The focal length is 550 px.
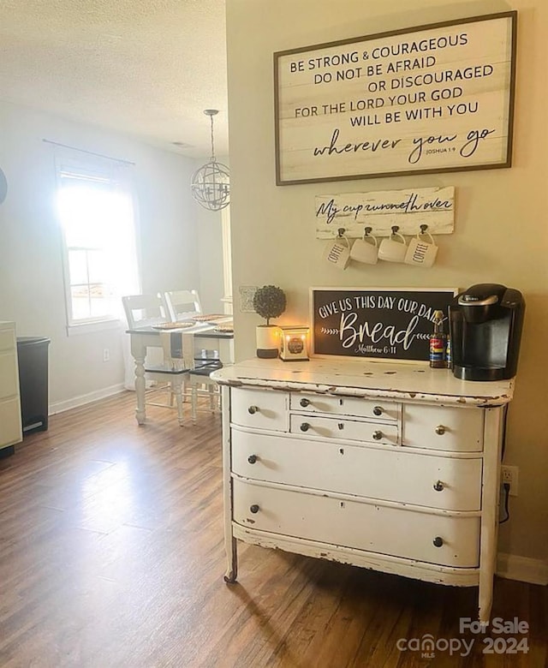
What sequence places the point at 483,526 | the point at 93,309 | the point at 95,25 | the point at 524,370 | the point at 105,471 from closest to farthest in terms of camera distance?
the point at 483,526 < the point at 524,370 < the point at 95,25 < the point at 105,471 < the point at 93,309

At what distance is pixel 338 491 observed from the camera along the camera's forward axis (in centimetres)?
191

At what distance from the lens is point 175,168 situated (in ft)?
20.0

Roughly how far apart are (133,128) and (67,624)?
13.8 ft

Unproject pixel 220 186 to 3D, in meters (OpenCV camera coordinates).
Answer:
(-0.46, -1.27, 4.72)

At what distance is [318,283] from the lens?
92.9 inches

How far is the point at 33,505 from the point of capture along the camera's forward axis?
2.87 m

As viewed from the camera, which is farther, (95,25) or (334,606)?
(95,25)

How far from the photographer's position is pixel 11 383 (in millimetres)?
3600

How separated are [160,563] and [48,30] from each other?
8.91 ft

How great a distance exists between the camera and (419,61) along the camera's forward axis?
80.7 inches

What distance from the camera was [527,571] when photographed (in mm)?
2143

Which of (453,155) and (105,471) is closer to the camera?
(453,155)

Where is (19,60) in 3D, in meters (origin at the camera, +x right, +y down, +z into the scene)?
(-1.52, -1.64, 3.27)

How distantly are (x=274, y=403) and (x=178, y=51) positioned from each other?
2.28m

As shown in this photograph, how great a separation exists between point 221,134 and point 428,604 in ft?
14.4

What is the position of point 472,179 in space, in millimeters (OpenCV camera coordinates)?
(742, -579, 2049)

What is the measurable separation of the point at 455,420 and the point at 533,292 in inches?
25.3

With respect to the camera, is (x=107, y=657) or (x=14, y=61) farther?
(x=14, y=61)

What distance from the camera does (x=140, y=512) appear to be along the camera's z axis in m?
2.78

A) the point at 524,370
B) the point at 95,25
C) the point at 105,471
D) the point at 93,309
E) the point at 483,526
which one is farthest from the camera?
the point at 93,309

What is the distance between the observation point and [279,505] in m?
2.02

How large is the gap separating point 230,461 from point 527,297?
127cm
